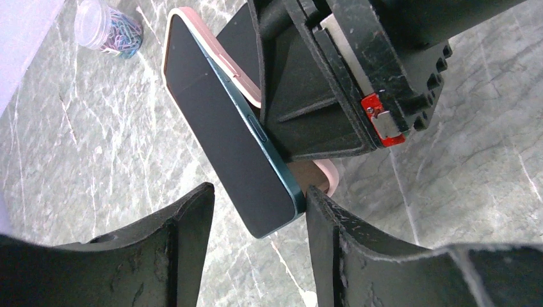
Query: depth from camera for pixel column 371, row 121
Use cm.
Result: 9.7
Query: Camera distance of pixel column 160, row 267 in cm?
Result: 7.6
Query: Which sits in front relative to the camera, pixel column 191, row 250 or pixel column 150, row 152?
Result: pixel column 191, row 250
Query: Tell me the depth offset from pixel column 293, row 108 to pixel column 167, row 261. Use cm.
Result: -4.9
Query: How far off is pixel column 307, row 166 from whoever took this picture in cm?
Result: 15.6
